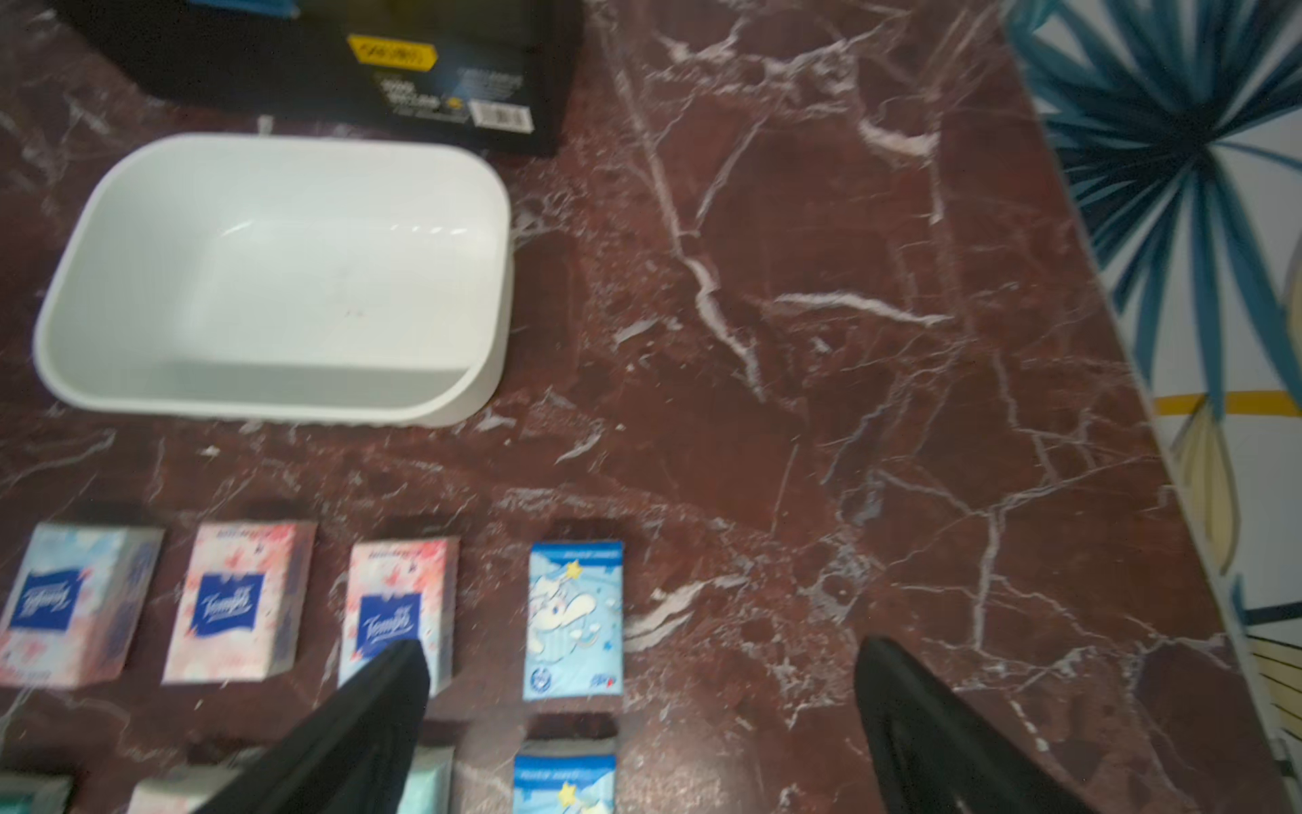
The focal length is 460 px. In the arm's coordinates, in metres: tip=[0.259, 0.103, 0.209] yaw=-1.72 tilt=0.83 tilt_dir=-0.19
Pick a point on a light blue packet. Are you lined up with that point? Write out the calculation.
Light blue packet: at (574, 619)
Going straight down, the gripper lands at: (627, 612)
Error right in the image ≈ -0.030 m
Error up in the image ≈ -0.002 m
Image right, in the arm's axes = (cos(yaw), sin(yaw)) = (cos(-1.72), sin(-1.72)) = (-0.149, -0.989)
Image up, in the arm's axes = (-sin(yaw), cos(yaw)) = (0.989, -0.149)
Move = error right * image right + error up * image up = -0.030 * (-0.149, -0.989) + (-0.002) * (0.989, -0.149) = (0.002, 0.030) m
Target = tip + move = (0.259, 0.103) + (0.002, 0.030) = (0.261, 0.133) m
Length of the move = sqrt(0.002^2 + 0.030^2) = 0.030 m
Lined up (within 0.02 m)? 0.030 >= 0.02, so no
